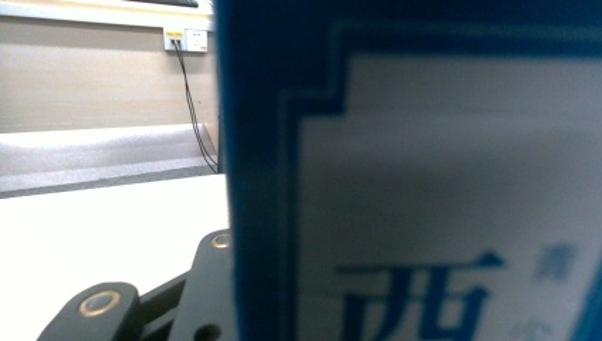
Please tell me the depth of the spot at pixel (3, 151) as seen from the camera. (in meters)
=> The depth is 1.227 meters.
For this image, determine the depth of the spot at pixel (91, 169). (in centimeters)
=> Roughly 141.1 centimeters from the viewpoint.
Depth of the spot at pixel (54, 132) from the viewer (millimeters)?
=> Somewhere near 1264 millimeters.
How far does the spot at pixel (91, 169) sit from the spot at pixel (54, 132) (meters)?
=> Best guess: 0.218 meters.
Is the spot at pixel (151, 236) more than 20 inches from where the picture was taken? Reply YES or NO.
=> NO
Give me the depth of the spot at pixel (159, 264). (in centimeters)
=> 30.1 centimeters or so.
